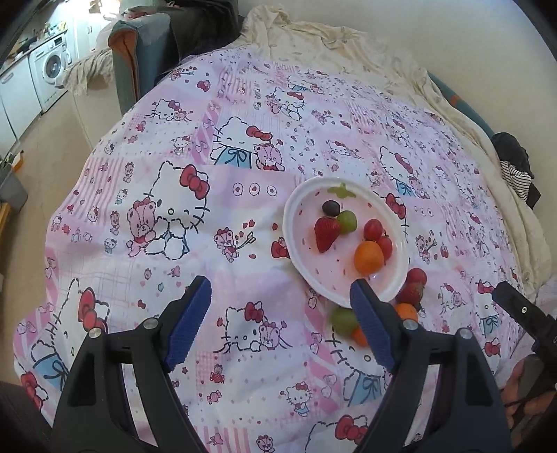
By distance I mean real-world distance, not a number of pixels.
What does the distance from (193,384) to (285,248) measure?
185 millimetres

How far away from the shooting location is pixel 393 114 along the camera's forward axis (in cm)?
56.3

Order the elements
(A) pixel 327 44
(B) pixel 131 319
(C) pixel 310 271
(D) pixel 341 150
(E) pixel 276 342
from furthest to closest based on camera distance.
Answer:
(A) pixel 327 44 → (D) pixel 341 150 → (C) pixel 310 271 → (E) pixel 276 342 → (B) pixel 131 319

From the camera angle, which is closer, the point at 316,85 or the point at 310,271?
the point at 310,271

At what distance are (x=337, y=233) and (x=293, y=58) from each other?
0.883 meters

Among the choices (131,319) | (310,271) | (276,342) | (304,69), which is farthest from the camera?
(304,69)

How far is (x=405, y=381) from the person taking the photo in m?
0.042

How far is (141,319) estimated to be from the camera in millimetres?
157

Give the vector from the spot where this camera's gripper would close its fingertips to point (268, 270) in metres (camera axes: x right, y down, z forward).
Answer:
(-0.012, 0.017, 0.099)

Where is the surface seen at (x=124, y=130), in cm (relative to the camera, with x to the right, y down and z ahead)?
(-23.4, -14.1, 23.7)

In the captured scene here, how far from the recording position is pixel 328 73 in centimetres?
66.1

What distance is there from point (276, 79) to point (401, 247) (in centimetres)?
51.6

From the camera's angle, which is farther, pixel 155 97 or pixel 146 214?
pixel 155 97

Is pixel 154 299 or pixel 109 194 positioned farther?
pixel 109 194

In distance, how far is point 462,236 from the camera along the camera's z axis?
34.3 cm

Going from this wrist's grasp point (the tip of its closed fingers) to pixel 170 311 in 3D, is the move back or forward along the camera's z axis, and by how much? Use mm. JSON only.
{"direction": "back", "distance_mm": 54}

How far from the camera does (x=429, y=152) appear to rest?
503 mm

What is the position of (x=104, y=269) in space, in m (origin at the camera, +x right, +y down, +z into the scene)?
(-0.183, 0.048, 0.164)

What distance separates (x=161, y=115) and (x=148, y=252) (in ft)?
0.729

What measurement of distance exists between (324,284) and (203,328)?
5.71 inches

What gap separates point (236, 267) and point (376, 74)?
1.248m

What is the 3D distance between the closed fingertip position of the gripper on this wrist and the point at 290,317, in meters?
0.110

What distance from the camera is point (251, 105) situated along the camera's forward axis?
0.379 meters

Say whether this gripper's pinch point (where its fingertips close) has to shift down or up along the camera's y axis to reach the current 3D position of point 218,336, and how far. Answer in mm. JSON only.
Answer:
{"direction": "down", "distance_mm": 73}

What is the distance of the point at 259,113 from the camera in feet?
1.227

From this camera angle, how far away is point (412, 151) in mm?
468

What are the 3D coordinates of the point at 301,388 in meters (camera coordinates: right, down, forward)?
(0.021, 0.161, 0.163)
